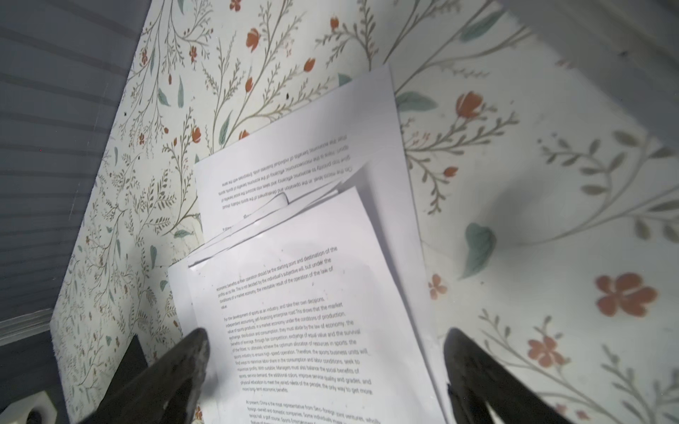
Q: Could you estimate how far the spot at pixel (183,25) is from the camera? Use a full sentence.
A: The camera sees the spot at pixel (183,25) at a depth of 0.243 meters.
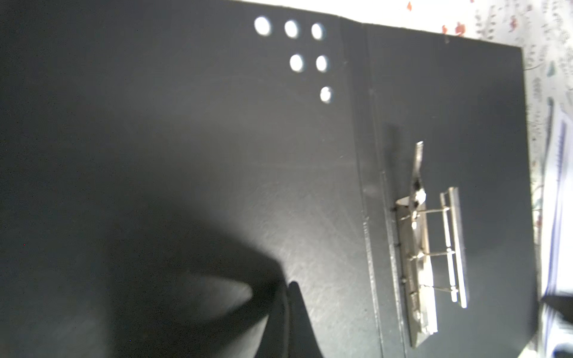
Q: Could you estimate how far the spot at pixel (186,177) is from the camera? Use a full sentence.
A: The camera sees the spot at pixel (186,177) at a depth of 0.080 meters.
